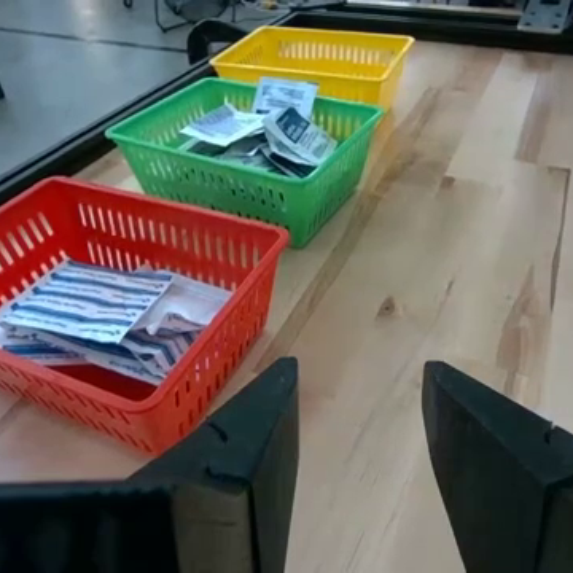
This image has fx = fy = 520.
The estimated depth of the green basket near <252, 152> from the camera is 12.6 inches.
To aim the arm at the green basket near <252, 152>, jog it 2.0 inches left and 1.1 inches up.
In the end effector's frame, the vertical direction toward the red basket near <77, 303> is down.
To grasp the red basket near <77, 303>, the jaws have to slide left.
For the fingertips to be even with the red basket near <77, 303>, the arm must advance 5.1 inches.
